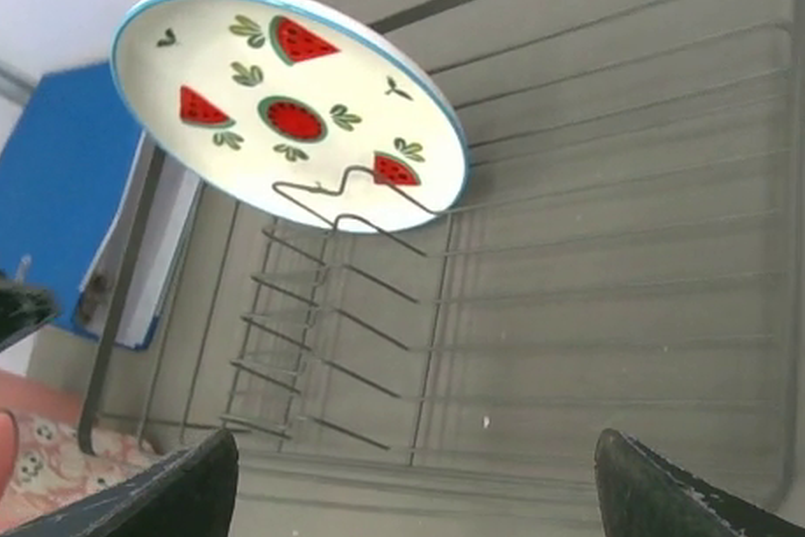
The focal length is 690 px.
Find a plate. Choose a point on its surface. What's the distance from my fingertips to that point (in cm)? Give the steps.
Where the fingertips would meet: at (415, 445), depth ≈ 14.9 cm
Plate: at (270, 92), depth ≈ 38.2 cm
Forward = object depth - fingertip depth = 38.2 - 14.9 = 23.3 cm
Right of the fingertips ≈ -8.7 cm
Down from the fingertips ≈ -16.5 cm
Distance = sqrt(forward^2 + right^2 + down^2) = sqrt(23.3^2 + (-8.7)^2 + (-16.5)^2) = 29.8 cm
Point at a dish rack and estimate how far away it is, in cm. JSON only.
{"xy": [605, 283], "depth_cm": 37.7}
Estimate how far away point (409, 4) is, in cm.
54.7
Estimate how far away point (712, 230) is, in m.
0.351
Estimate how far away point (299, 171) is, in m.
0.452
